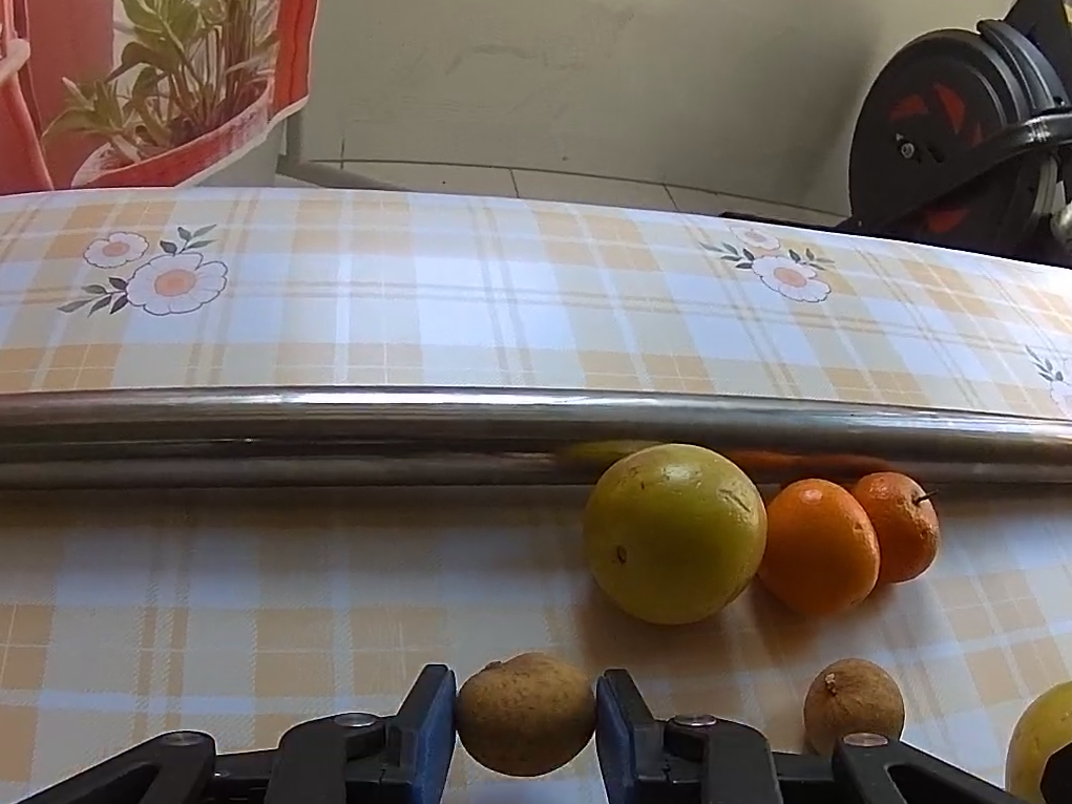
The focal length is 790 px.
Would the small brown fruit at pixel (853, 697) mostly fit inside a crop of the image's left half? no
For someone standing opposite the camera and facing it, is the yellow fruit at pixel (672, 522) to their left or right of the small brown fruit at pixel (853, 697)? right
